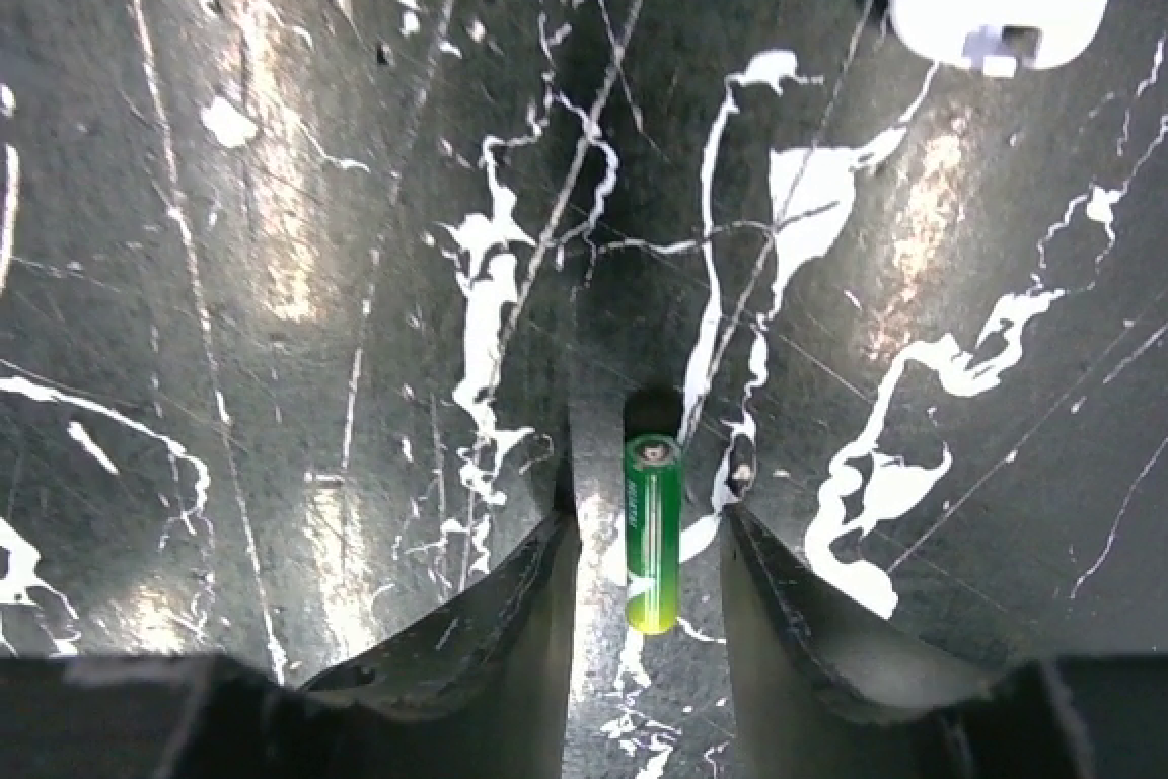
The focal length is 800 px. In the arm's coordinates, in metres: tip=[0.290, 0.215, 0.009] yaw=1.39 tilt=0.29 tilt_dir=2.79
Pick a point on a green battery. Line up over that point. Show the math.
Green battery: pixel (651, 461)
Where the gripper would land: (647, 527)
Gap right in the image ~ 0.001 m
Gap up in the image ~ 0.017 m
Image right, in the arm's axes = (cos(yaw), sin(yaw)) = (cos(1.39), sin(1.39)) = (0.180, 0.984)
Image up, in the arm's axes = (-sin(yaw), cos(yaw)) = (-0.984, 0.180)
Move = gap right * image right + gap up * image up = 0.001 * (0.180, 0.984) + 0.017 * (-0.984, 0.180) = (-0.017, 0.004) m
Goal = tip + move = (0.290, 0.215) + (-0.017, 0.004) = (0.273, 0.219) m
Length of the move = sqrt((-0.017)**2 + 0.004**2) = 0.017 m
Lined up already (within 0.02 m)? 0.017 < 0.02, so yes
